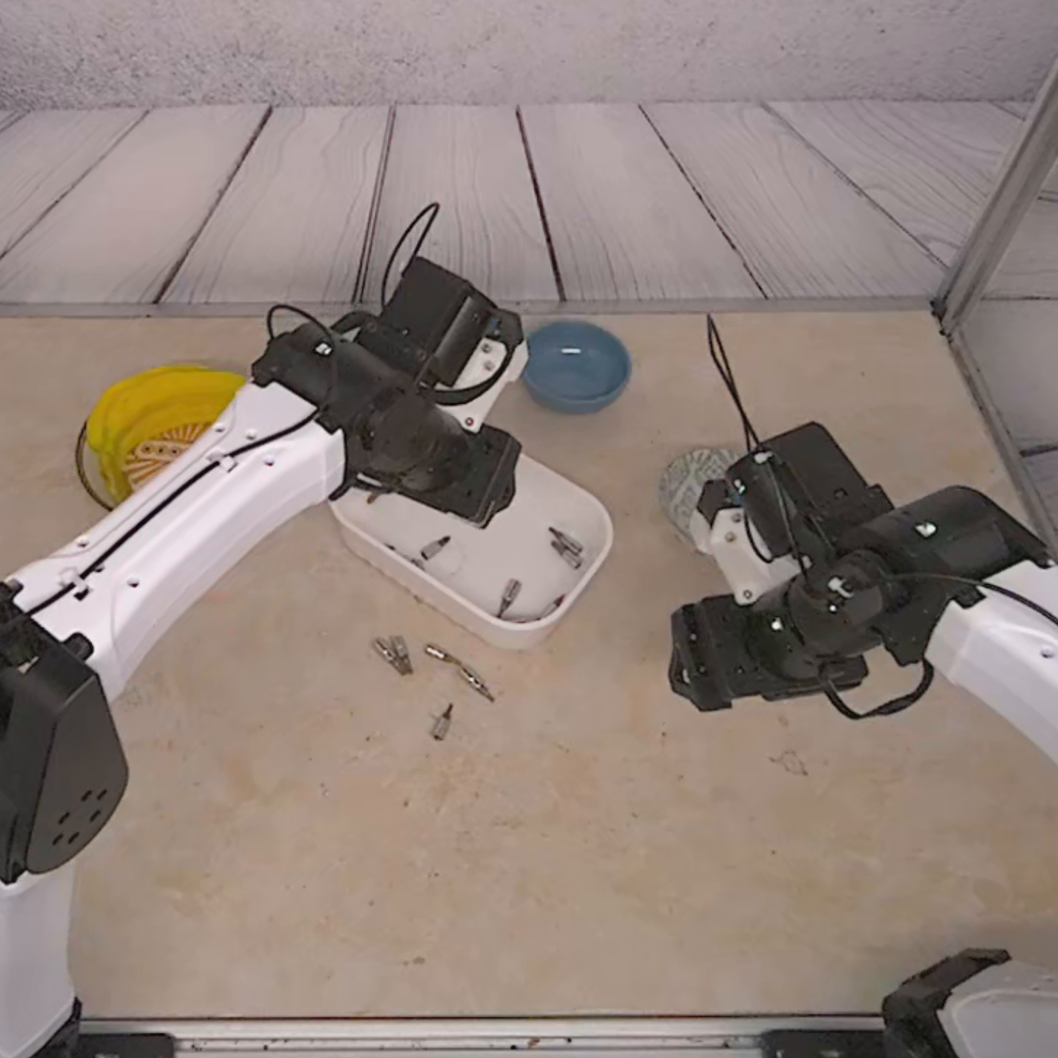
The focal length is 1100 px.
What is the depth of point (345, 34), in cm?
102.5
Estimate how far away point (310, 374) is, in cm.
59.4
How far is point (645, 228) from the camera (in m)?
1.19
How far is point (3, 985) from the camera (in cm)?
58.7
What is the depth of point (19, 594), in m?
0.49
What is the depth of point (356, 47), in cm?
103.0
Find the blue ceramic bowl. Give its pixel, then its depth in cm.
(569, 368), 116.1 cm
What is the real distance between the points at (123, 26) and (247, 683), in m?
0.60
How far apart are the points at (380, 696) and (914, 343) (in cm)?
72.4
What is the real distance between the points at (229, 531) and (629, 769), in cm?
51.5
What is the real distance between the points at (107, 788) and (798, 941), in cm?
57.5
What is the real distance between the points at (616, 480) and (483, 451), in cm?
36.9
